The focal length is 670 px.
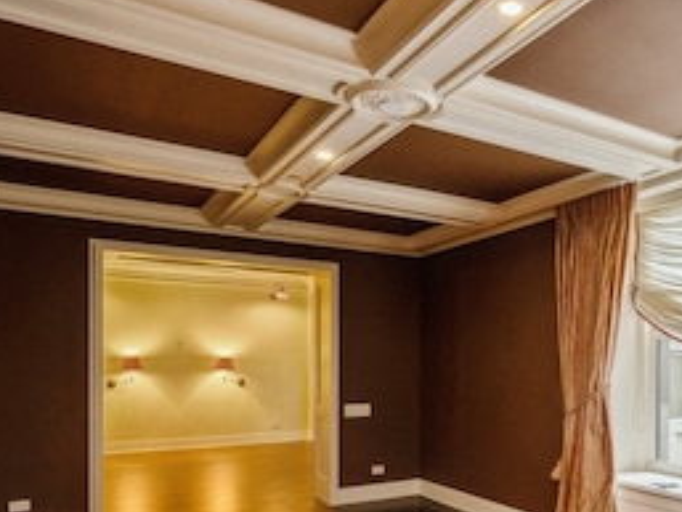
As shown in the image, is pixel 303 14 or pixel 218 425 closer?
pixel 303 14

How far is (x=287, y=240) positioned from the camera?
657 cm

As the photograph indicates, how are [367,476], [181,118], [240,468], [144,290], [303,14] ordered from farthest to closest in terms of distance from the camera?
[144,290], [240,468], [367,476], [181,118], [303,14]

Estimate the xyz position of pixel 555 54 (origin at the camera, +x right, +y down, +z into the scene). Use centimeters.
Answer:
(89, -82, 276)

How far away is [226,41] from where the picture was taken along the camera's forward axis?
9.07 feet

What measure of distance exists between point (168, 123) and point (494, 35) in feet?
7.13

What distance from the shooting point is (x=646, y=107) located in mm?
3175

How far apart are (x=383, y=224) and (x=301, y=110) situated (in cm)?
262

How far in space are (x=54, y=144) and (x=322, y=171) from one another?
1381 mm

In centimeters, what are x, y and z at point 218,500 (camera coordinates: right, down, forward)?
(-112, 241, 689)

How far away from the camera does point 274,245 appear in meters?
6.55

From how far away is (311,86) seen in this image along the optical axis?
3040mm

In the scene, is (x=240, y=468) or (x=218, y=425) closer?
(x=240, y=468)

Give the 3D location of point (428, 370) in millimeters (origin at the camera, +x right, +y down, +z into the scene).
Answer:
(894, 1145, 6690)

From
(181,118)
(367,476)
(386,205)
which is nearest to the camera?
(181,118)

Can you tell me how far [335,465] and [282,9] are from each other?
4.59 meters

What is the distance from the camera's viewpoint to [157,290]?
11.3 metres

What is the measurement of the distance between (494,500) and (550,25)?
4.22 metres

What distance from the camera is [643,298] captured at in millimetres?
4189

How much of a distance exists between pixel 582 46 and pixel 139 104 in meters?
2.24

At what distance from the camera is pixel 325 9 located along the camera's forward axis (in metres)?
2.67

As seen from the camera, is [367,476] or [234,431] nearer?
[367,476]

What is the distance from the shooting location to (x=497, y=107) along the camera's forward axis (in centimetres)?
322
